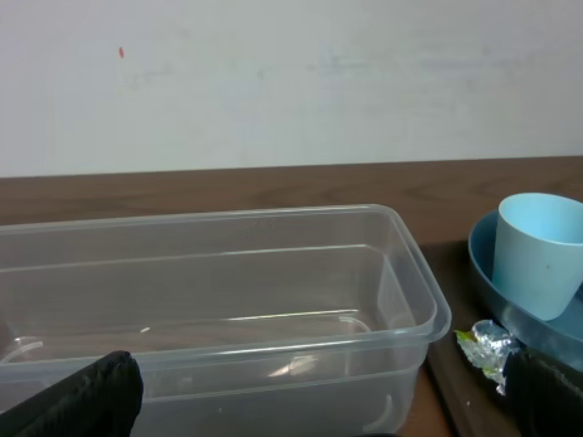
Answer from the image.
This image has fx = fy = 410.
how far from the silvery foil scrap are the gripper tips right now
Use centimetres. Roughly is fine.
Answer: The silvery foil scrap is 23 cm away.
